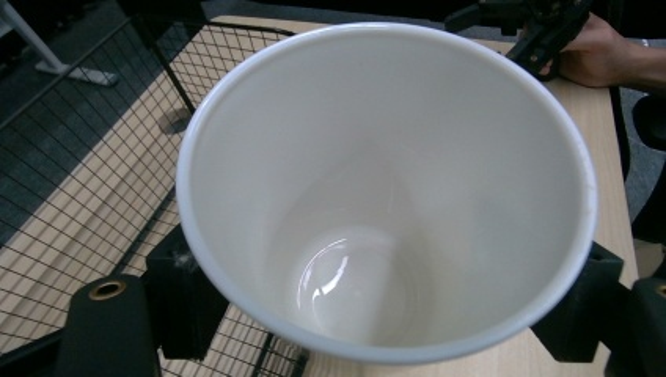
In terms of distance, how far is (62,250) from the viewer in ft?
1.165

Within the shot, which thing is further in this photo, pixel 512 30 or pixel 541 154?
pixel 512 30

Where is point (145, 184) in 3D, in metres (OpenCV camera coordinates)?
(-0.218, -0.005, 0.394)

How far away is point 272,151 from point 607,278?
2.85 inches

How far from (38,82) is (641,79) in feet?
7.245

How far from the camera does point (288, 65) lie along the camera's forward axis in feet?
0.222

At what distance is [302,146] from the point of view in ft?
0.274

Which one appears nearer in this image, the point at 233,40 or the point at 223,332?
the point at 223,332

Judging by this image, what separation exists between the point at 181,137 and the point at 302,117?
406 mm

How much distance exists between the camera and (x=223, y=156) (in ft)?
0.204

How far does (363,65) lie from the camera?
73mm

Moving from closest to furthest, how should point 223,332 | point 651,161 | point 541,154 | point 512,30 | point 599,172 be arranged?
point 541,154 → point 223,332 → point 599,172 → point 512,30 → point 651,161

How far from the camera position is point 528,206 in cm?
6.1

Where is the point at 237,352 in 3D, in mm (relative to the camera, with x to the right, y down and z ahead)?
(-79, 135, 280)

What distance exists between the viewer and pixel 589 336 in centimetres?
6.9

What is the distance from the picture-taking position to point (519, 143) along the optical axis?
6.3 cm

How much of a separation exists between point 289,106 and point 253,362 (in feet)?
0.860
